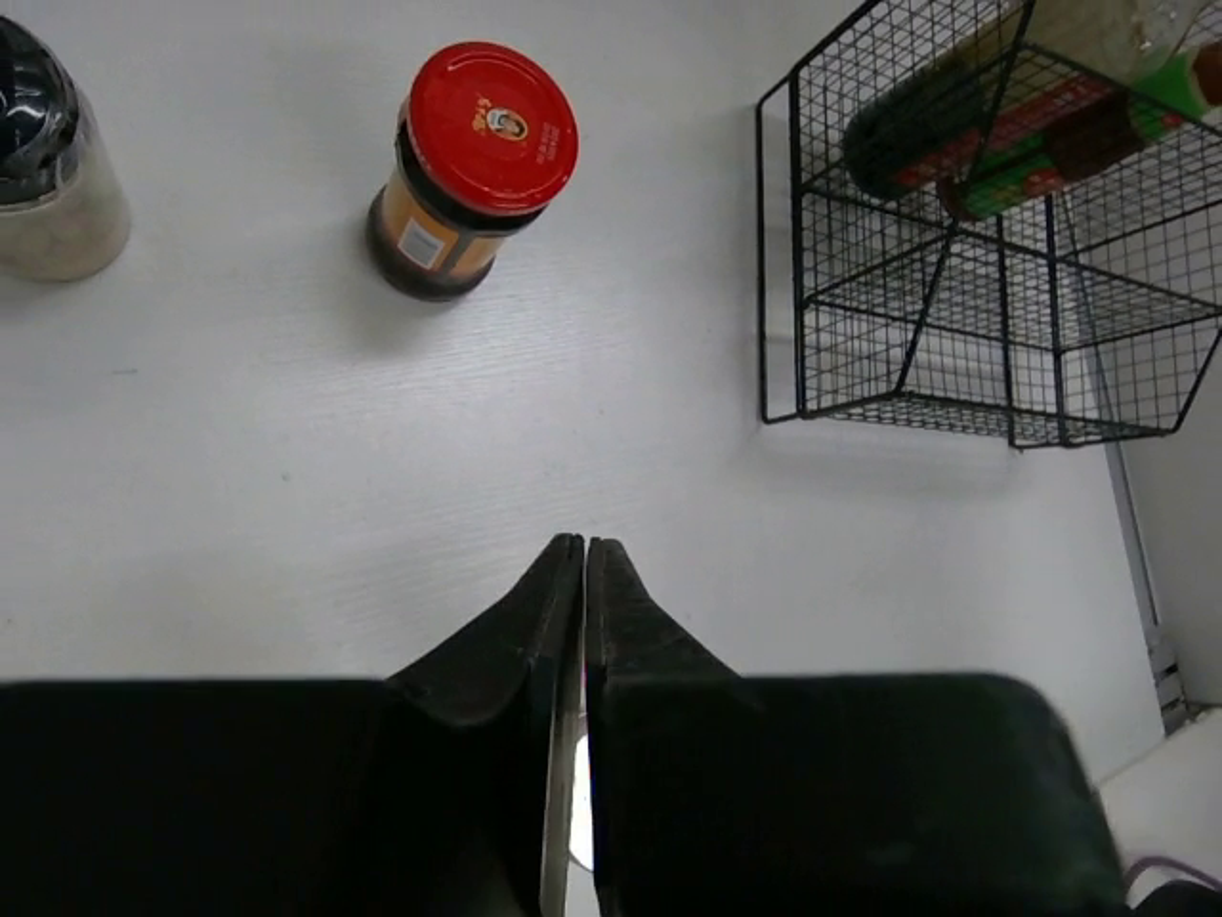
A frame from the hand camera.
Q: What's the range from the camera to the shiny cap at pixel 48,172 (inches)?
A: 9.7 in
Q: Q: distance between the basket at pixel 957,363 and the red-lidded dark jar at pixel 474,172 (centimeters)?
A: 43.0 cm
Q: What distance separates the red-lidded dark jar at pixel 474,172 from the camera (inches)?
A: 10.8 in
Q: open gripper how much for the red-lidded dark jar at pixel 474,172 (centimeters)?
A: 5.9 cm
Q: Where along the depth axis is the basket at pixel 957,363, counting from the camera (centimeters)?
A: 56.8 cm
